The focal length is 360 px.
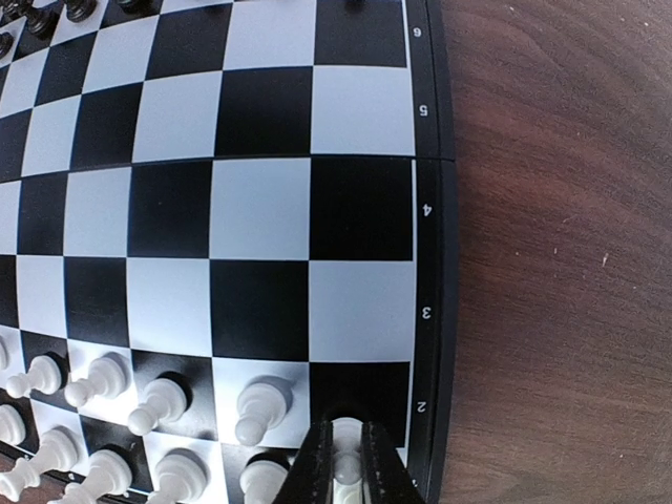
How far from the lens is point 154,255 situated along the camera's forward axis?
0.106 meters

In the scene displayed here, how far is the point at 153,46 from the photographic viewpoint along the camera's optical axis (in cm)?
10.8

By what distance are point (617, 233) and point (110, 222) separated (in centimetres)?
20.3

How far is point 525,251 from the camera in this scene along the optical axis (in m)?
0.124

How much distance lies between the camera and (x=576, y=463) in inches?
4.81

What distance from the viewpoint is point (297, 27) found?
10.8 centimetres

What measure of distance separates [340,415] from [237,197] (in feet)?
0.250

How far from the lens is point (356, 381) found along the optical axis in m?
0.106

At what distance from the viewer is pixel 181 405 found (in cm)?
10.1

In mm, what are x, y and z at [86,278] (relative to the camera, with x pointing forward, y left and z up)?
(106, 92, -11)

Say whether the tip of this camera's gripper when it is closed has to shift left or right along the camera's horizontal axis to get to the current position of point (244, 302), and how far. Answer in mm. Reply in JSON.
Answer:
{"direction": "left", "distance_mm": 32}

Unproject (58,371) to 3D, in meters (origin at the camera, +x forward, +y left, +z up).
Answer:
(0.104, 0.112, -0.048)

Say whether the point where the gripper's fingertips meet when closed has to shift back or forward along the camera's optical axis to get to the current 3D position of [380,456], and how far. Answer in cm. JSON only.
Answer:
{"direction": "back", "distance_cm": 1.9}

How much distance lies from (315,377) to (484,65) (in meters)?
0.134

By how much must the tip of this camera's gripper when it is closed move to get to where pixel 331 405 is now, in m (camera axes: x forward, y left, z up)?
(0.014, 0.005, 0.005)

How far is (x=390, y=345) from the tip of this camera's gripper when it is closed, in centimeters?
3.2

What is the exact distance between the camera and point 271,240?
107 millimetres

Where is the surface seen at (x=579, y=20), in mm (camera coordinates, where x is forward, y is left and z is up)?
(126, -120, 116)

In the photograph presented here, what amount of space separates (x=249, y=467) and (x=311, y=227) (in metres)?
0.084

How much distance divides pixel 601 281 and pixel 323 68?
13.9cm

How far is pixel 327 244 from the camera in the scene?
0.107 meters

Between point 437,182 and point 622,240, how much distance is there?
0.097m
